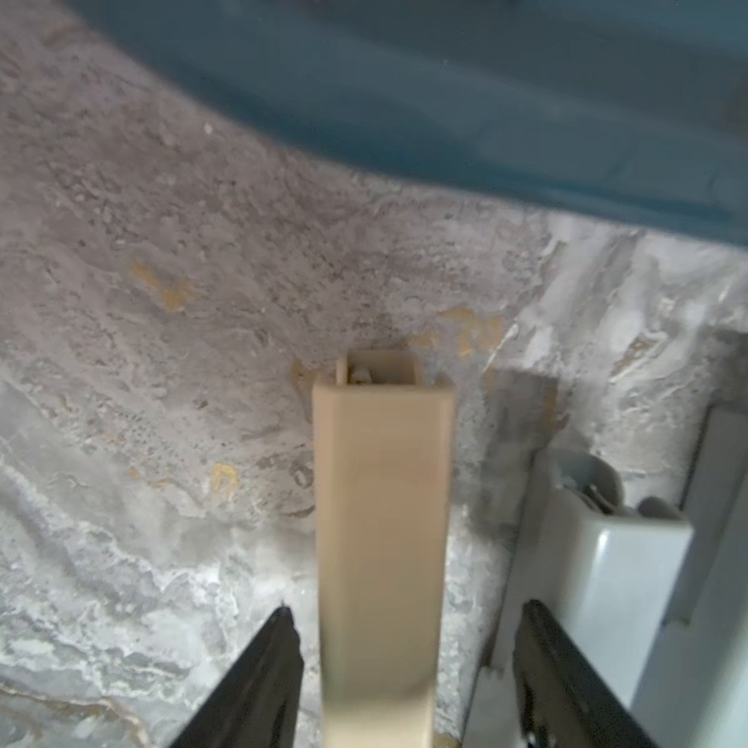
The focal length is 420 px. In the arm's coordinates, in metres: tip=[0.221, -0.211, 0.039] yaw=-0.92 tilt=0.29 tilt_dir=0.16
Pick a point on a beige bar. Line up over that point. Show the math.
Beige bar: pixel (384, 671)
Where the gripper would land: (411, 617)
Gap right in the image: about -0.007 m
Gap up in the image: about -0.009 m
Image right, in the arm's axes = (cos(yaw), sin(yaw)) = (cos(-0.92), sin(-0.92)) = (0.606, -0.796)
Image up, in the arm's axes = (-sin(yaw), cos(yaw)) = (0.796, 0.606)
Move = gap right * image right + gap up * image up = -0.007 * (0.606, -0.796) + (-0.009) * (0.796, 0.606) = (-0.011, 0.000) m
New position = tip + move = (0.221, -0.211) + (-0.011, 0.000) = (0.210, -0.211) m
Distance to move = sqrt((-0.011)^2 + 0.000^2) = 0.011 m
Already lined up (within 0.02 m)? 0.011 < 0.02, so yes
